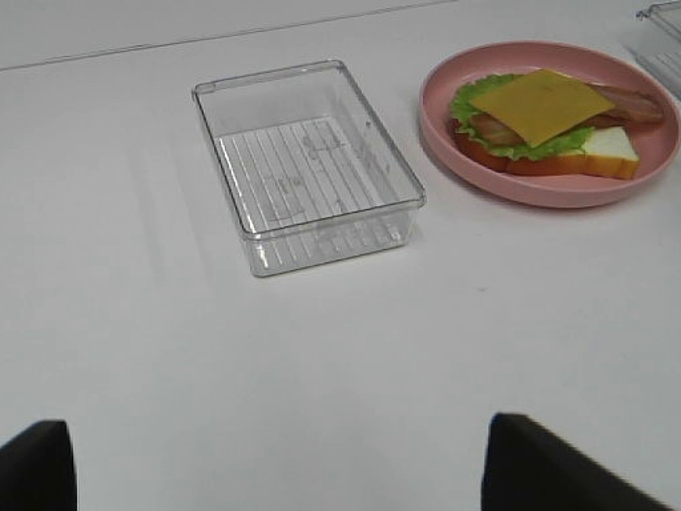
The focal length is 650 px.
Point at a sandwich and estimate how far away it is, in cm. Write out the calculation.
Position in the image: (538, 123)
Edges: (452, 119), (642, 126)
Apparent size = sqrt((642 - 452)^2 + (126 - 119)^2) = 190 px
True size ≈ 15.5 cm
Depth = focal length * true size / apparent size = 650 * 15.5 / 190 = 53.0 cm
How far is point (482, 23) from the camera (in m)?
0.70
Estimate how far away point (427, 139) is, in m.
0.55
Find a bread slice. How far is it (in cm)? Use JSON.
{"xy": [605, 156], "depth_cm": 51.6}
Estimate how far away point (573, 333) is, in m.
0.44
